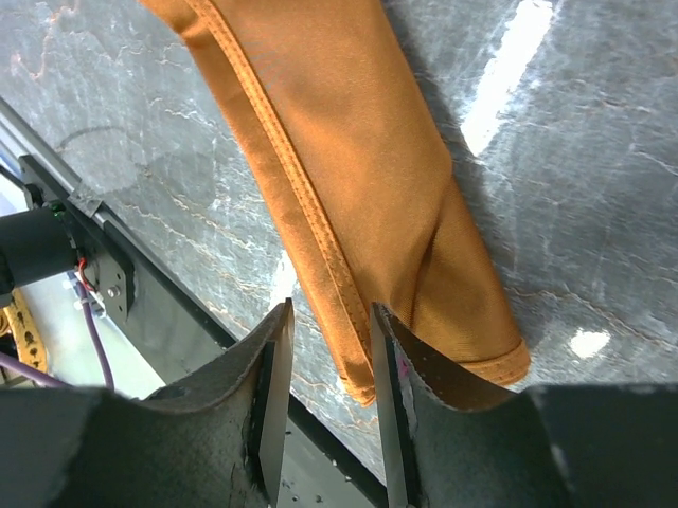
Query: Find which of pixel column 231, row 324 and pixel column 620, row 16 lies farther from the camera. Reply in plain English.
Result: Probably pixel column 231, row 324.
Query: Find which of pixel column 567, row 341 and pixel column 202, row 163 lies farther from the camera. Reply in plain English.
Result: Probably pixel column 202, row 163.
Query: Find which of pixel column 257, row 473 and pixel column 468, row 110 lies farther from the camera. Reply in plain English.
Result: Probably pixel column 468, row 110.
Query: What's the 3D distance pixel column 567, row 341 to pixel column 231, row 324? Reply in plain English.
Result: About 8.0 inches.
